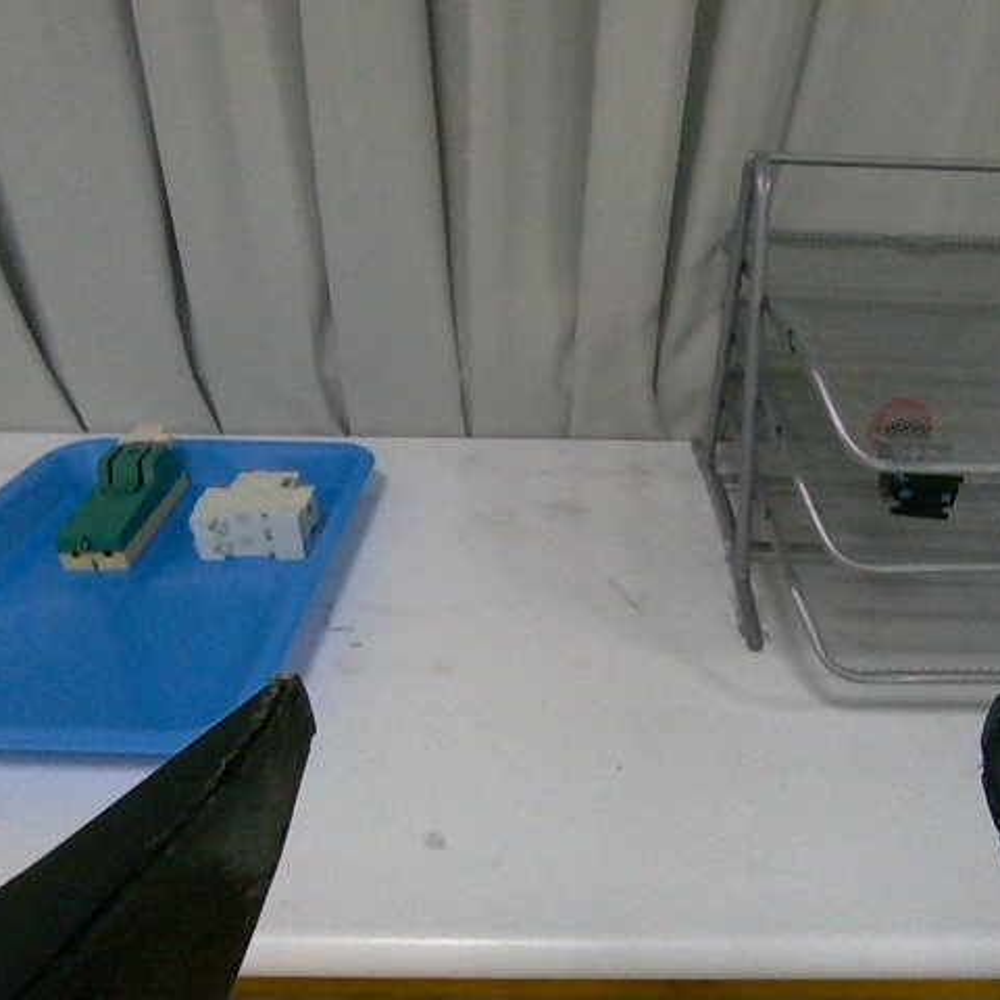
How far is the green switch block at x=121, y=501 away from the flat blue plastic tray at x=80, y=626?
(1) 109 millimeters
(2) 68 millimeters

(1) 109 millimeters

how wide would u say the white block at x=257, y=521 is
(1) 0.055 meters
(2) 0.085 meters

(2) 0.085 meters

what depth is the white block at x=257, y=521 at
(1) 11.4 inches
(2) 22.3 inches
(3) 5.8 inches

(2) 22.3 inches

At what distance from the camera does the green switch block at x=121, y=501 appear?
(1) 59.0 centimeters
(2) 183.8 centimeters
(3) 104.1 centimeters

(1) 59.0 centimeters

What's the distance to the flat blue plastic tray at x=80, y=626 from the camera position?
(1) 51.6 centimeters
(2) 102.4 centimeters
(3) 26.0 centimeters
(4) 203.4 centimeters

(1) 51.6 centimeters

